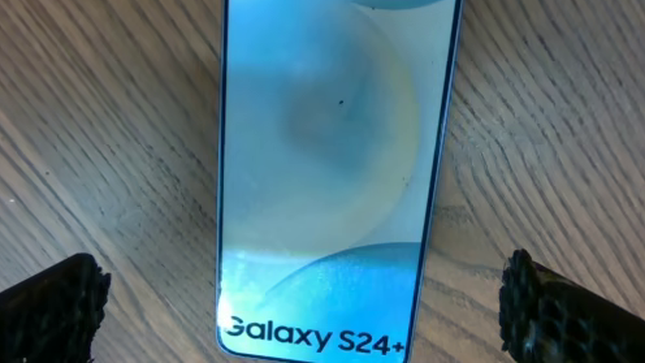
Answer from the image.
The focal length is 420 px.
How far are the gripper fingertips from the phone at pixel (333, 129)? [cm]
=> roughly 5.9 cm
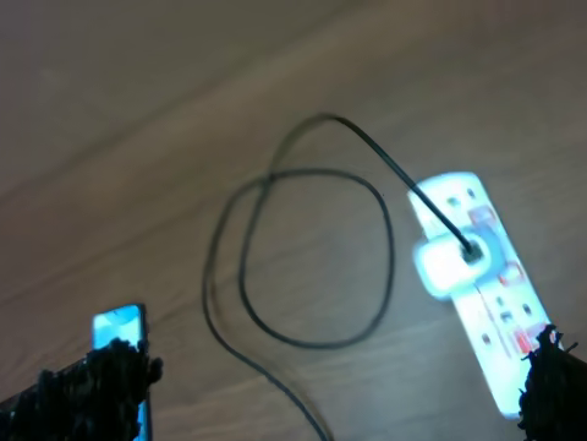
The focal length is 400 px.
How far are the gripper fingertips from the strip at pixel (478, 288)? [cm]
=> roughly 27.1 cm
